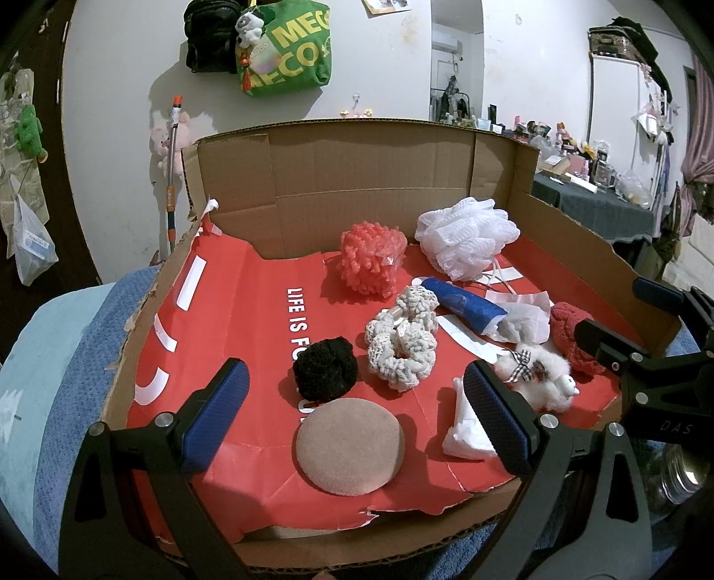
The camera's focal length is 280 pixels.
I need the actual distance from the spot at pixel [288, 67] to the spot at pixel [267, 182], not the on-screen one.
77.5 cm
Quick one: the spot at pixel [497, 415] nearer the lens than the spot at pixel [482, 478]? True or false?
true
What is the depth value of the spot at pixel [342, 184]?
25.1 cm
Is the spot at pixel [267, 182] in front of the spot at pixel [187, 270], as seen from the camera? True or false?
false
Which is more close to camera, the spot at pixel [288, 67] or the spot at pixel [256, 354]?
the spot at pixel [256, 354]
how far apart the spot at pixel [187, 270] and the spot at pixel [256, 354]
8.1 cm
